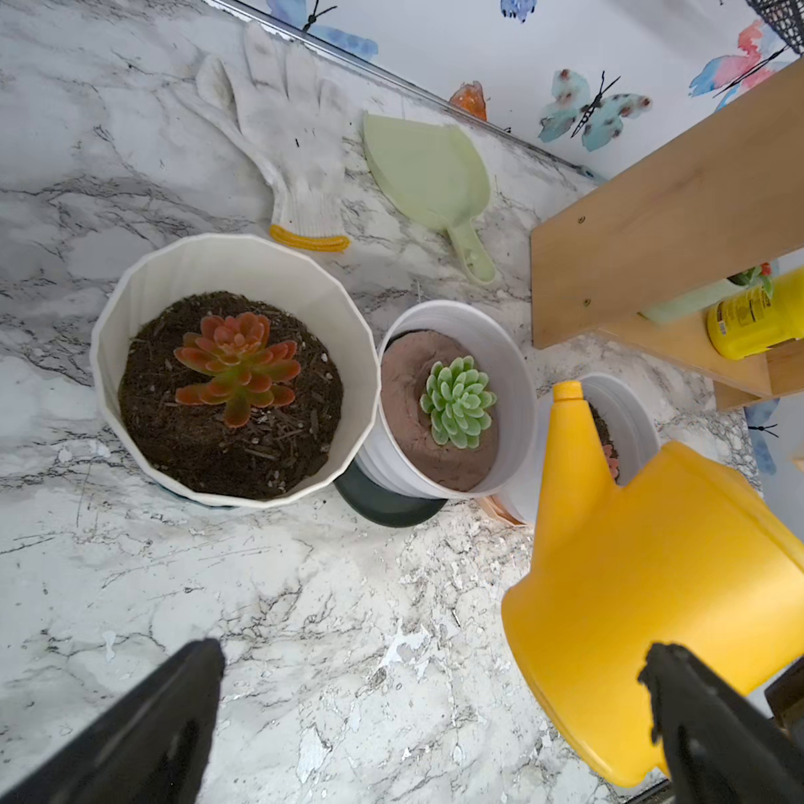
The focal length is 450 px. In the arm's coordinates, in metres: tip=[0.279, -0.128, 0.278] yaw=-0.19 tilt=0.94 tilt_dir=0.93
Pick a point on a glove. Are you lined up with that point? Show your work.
Glove: at (288, 132)
Spot straight below the gripper: (238, 607)
Gap right in the image ≈ -0.012 m, after correcting for the viewing angle (in raw pixels, the point is right of the landing spot)
Gap up in the image ≈ 0.378 m
Image right, in the arm's axes = (cos(yaw), sin(yaw)) = (cos(-0.19), sin(-0.19)) = (0.982, -0.189)
Image up, in the arm's axes = (-sin(yaw), cos(yaw)) = (0.189, 0.982)
Move = gap right × image right + gap up × image up = -0.012 × (0.982, -0.189) + 0.378 × (0.189, 0.982) = (0.060, 0.373) m
Goal = tip + move = (0.279, -0.128) + (0.060, 0.373) = (0.339, 0.245) m
Distance to move = √(0.060² + 0.373²) = 0.378 m
Lined up (within 0.02 m)? 0.378 ≥ 0.02, so no
